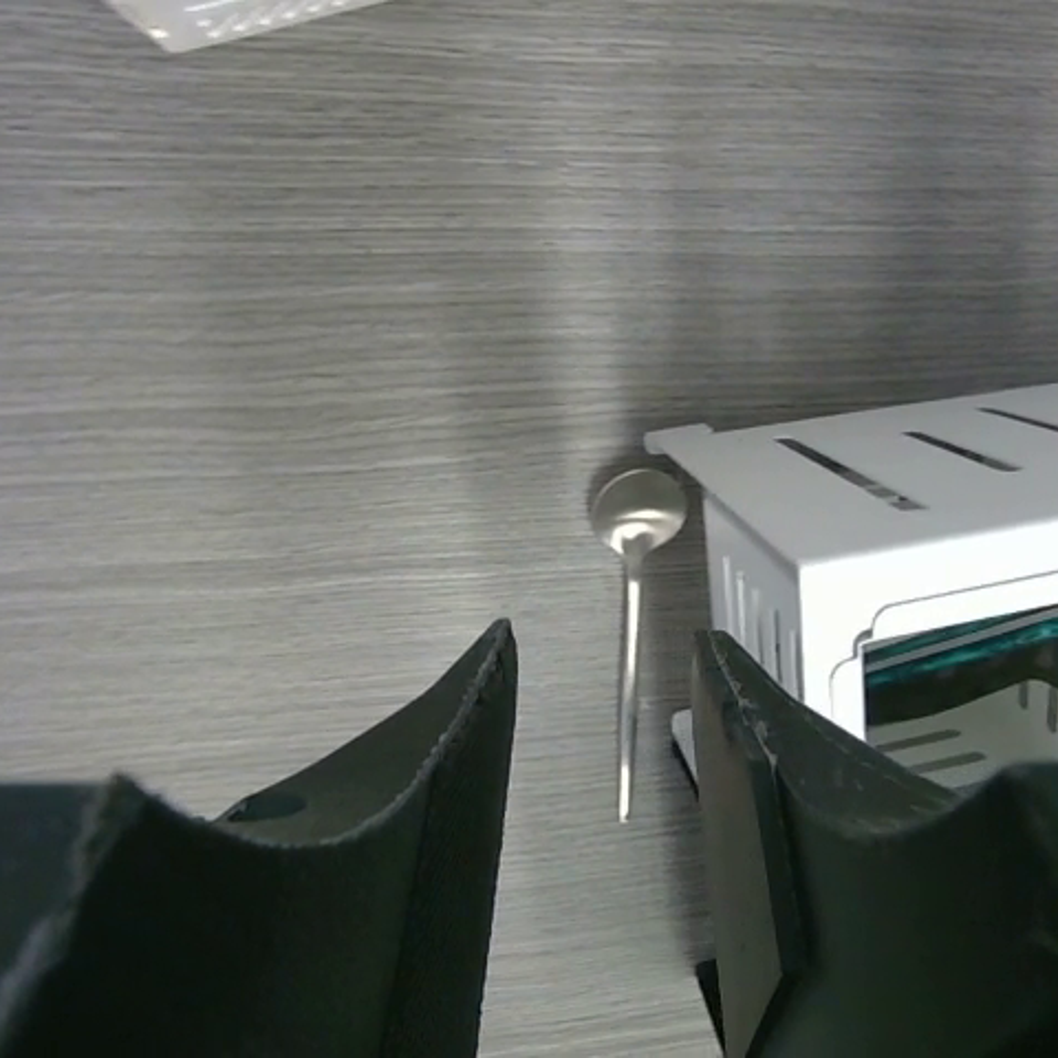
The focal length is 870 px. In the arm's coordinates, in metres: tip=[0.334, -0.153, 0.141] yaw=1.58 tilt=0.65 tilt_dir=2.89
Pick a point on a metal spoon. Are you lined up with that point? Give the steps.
Metal spoon: at (640, 508)
Going straight down, the gripper lands at: (535, 493)
Offset right in the picture ≈ 0.031 m
Offset up in the picture ≈ -0.004 m
Picture right, in the arm's axes = (cos(yaw), sin(yaw)) = (cos(1.58), sin(1.58)) = (-0.009, 1.000)
Picture up, in the arm's axes = (-sin(yaw), cos(yaw)) = (-1.000, -0.009)
Move = offset right * picture right + offset up * picture up = 0.031 * (-0.009, 1.000) + (-0.004) * (-1.000, -0.009) = (0.004, 0.031) m
Goal = tip + move = (0.334, -0.153) + (0.004, 0.031) = (0.338, -0.122) m
Distance to move = sqrt(0.004^2 + 0.031^2) = 0.031 m
Lined up (within 0.02 m)? 0.031 >= 0.02, so no
